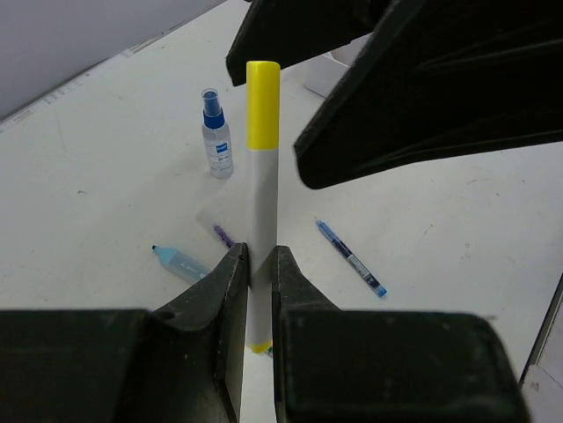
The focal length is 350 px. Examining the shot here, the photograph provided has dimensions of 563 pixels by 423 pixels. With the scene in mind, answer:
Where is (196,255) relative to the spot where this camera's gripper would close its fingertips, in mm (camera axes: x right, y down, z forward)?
(-87, 31, 258)

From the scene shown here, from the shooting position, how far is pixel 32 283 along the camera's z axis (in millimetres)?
381

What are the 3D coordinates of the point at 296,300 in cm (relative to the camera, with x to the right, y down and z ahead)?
(0.5, 2.1, 8.6)

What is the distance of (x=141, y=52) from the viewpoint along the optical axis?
0.59m

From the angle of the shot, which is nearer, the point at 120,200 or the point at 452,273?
the point at 452,273

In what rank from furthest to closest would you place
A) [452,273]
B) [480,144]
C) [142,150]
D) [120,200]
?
[142,150], [120,200], [452,273], [480,144]

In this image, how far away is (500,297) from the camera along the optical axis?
1.300 feet

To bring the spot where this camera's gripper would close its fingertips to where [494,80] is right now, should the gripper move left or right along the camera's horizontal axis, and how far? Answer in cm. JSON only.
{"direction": "right", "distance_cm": 5.8}

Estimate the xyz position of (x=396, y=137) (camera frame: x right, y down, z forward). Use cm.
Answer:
(3.1, -2.0, 8.8)

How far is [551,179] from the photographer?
48.6 cm

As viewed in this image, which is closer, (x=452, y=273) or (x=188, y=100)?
(x=452, y=273)

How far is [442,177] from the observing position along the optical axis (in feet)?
1.57

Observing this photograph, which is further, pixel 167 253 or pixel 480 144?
pixel 167 253

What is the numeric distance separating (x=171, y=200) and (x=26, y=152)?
8.71 inches

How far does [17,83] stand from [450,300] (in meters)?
0.67

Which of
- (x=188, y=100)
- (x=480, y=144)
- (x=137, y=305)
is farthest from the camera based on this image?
(x=188, y=100)

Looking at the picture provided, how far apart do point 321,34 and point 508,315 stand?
387 mm

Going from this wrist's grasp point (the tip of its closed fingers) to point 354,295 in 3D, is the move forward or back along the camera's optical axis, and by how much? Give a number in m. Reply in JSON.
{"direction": "forward", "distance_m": 0.242}

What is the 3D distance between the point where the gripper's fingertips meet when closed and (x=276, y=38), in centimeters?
9.4

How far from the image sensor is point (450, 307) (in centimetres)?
38.8

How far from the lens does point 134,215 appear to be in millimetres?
429

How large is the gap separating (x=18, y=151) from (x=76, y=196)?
123mm

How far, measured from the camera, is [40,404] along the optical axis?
0.03 meters

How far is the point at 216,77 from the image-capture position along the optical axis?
1.837 feet

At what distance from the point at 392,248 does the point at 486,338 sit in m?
0.41

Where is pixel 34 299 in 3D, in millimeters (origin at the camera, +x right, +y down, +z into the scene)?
(-262, 92, 372)

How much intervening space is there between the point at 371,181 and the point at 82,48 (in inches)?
19.84
